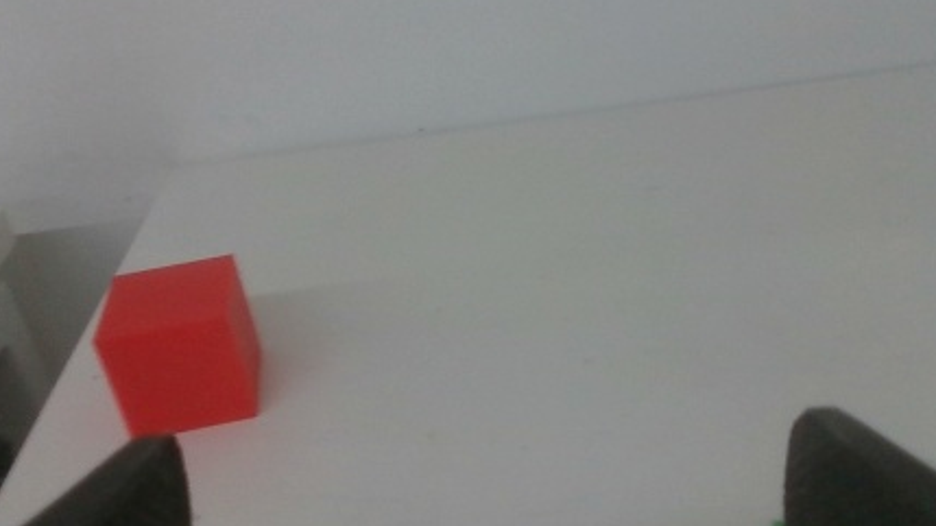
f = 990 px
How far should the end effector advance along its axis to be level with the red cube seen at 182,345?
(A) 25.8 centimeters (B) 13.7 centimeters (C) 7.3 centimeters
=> (A)
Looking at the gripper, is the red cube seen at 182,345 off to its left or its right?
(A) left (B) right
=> (A)
